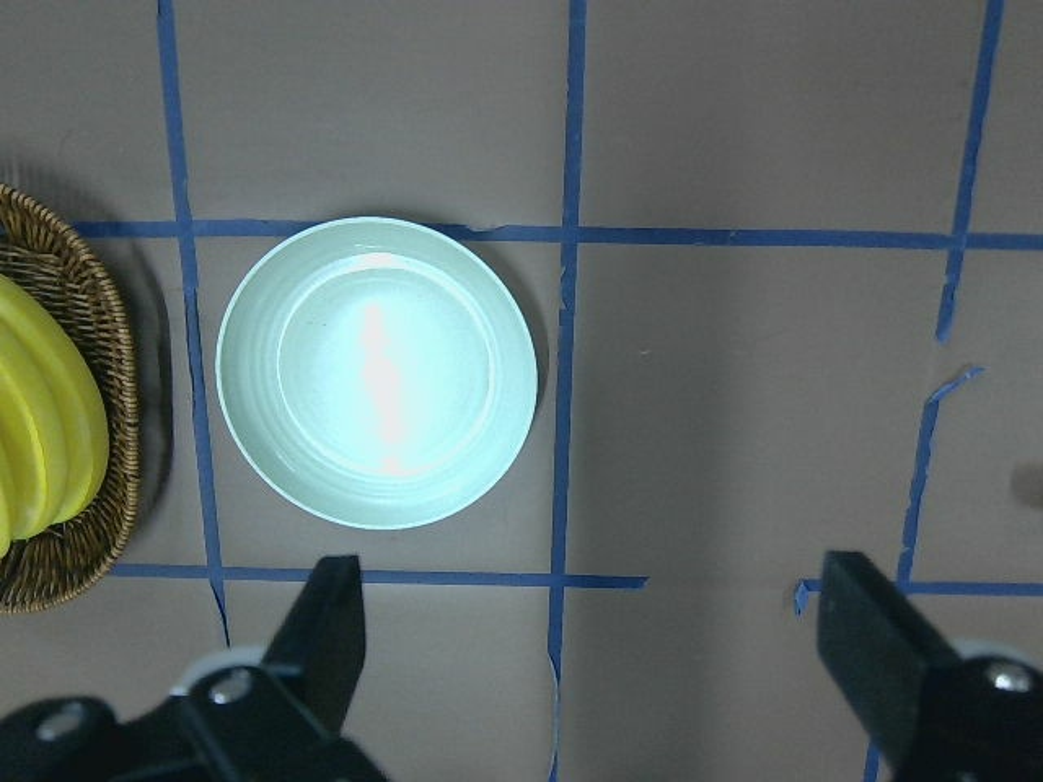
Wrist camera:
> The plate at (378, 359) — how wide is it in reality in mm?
196 mm.
